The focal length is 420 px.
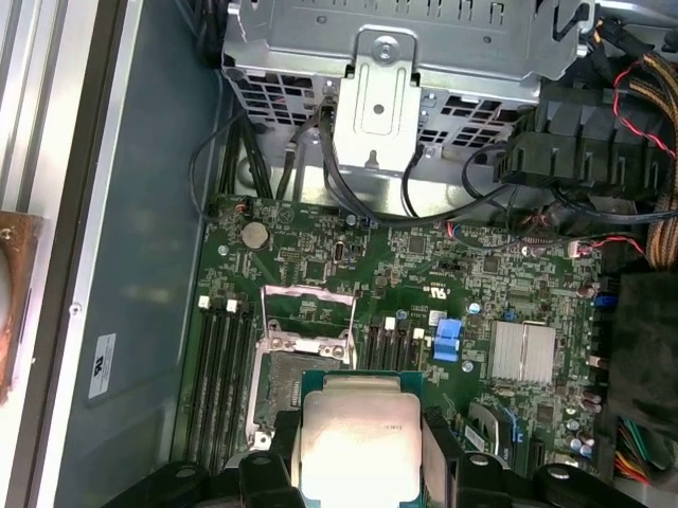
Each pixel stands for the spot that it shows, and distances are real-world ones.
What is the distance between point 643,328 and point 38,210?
0.459 meters

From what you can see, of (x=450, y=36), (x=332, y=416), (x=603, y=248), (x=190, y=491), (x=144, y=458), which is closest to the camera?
(x=190, y=491)

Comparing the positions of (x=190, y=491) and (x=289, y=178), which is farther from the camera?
(x=289, y=178)

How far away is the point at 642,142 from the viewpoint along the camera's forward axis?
0.250m

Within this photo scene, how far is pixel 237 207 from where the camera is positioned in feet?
1.012

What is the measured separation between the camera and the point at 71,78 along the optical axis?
0.357m

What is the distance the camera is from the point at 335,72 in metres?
0.250

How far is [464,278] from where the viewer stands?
12.56 inches

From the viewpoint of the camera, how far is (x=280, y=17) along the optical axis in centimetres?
25.1

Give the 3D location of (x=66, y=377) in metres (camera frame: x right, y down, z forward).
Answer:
(-0.109, 0.048, 0.168)

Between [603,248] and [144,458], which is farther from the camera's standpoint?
[603,248]

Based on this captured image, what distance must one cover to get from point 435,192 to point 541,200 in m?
0.080

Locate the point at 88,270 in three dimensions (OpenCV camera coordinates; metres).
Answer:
(-0.102, 0.005, 0.171)

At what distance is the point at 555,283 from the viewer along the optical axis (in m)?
0.318

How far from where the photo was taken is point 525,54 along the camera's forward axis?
0.245 m

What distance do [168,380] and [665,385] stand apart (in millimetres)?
313

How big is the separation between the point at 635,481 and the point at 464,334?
0.473ft

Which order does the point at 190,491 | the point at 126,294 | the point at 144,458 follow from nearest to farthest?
1. the point at 190,491
2. the point at 126,294
3. the point at 144,458

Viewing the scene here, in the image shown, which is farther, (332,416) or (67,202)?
(67,202)

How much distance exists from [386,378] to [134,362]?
15.5 centimetres

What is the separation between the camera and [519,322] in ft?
1.037

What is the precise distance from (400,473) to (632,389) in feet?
0.668

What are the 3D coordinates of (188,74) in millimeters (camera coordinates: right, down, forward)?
(-92, -113, 257)
